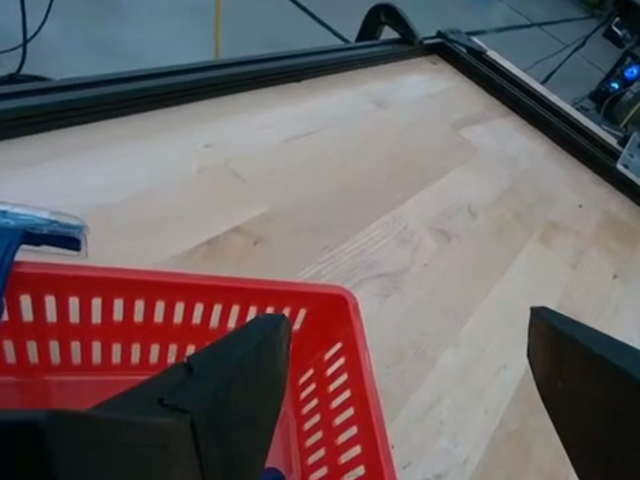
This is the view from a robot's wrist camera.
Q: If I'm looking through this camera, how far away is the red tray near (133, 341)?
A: about 7.2 inches
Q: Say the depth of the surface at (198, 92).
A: about 13.3 inches
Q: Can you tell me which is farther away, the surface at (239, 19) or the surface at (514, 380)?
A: the surface at (239, 19)
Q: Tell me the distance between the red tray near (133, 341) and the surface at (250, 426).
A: about 4.7 inches
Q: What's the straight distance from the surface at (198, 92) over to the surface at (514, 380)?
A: about 11.7 inches
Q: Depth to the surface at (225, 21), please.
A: about 91.3 inches
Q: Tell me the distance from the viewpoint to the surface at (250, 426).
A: about 3.1 inches
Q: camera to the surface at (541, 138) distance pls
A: about 20.6 inches
